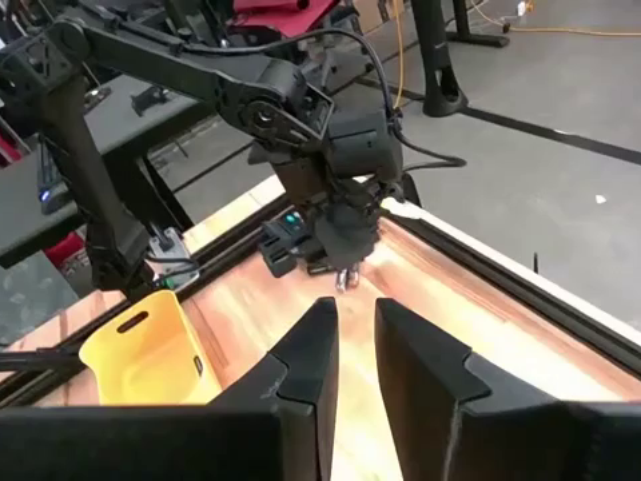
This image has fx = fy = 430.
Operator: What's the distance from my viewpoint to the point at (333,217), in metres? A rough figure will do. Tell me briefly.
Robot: It's 0.5 meters away.
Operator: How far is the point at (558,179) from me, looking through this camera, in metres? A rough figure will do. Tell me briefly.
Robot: 1.8 meters or so.
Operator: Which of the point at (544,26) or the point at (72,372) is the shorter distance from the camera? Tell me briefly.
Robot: the point at (72,372)
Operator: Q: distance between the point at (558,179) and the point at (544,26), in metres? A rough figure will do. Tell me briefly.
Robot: It comes to 1.6 meters.
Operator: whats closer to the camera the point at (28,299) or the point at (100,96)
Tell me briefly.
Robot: The point at (100,96), I think.
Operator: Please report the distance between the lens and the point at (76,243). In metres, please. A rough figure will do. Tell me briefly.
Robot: I'd estimate 2.1 meters.
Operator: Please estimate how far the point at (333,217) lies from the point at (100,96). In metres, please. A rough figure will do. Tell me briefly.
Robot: approx 1.1 meters
